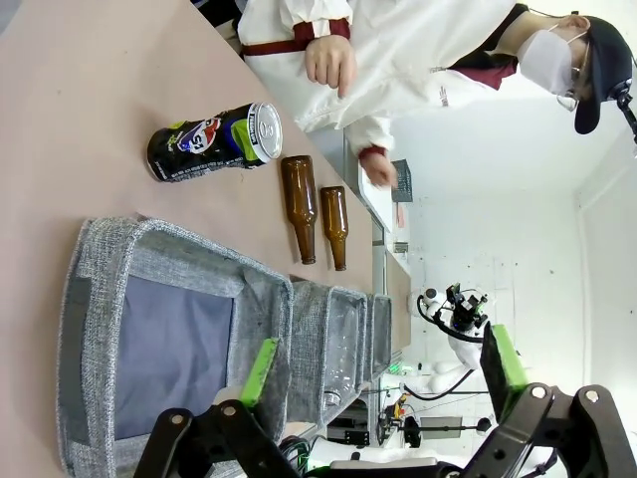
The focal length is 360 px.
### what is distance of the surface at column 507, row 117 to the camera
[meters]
About 2.277 m from the camera.

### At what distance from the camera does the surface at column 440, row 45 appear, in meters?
Estimated at 0.628 m.

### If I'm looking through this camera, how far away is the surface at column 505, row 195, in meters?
Looks like 3.328 m.

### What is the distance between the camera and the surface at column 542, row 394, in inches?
Somewhere near 3.3 in.

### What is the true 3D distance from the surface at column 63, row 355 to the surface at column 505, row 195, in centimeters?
~379.2 cm

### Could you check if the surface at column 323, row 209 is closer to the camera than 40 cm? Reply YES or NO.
NO.

